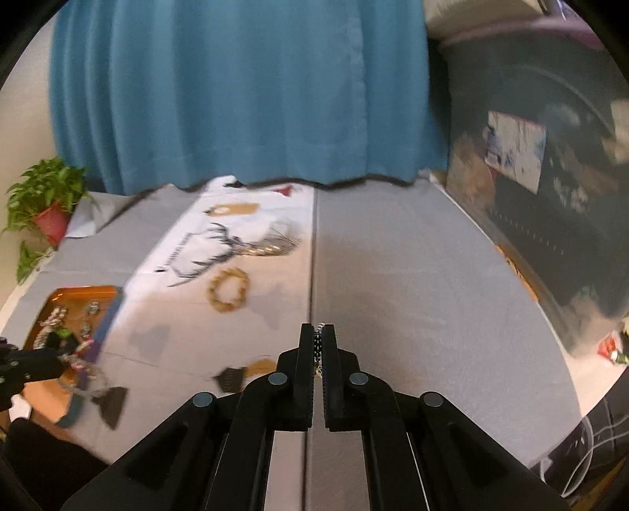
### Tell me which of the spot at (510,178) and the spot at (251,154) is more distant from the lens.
the spot at (251,154)

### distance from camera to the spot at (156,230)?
18.2 in

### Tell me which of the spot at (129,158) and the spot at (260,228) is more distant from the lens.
the spot at (129,158)

